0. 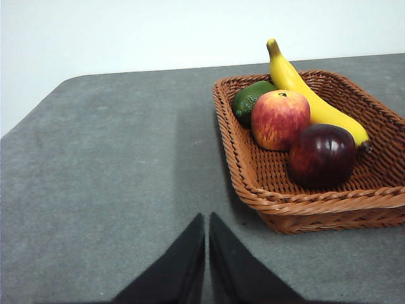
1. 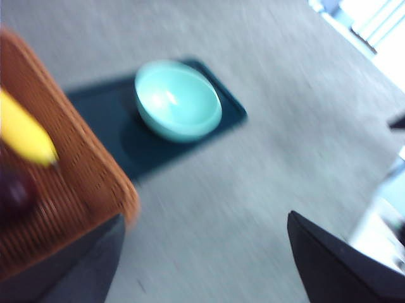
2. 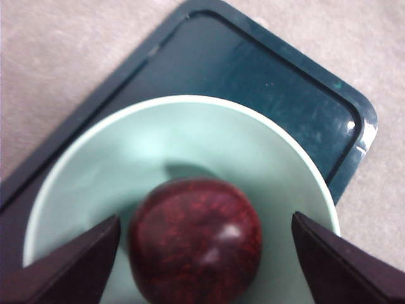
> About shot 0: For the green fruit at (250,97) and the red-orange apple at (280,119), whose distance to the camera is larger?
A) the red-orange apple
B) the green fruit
B)
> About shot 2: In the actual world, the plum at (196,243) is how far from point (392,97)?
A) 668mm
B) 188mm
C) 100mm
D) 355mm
B)
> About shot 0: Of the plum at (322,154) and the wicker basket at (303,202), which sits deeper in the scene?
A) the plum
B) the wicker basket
A)
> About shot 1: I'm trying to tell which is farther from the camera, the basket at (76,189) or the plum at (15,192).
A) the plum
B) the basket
B)
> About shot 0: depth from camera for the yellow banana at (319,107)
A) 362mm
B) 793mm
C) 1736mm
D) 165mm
A)
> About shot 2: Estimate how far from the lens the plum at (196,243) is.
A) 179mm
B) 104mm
B)
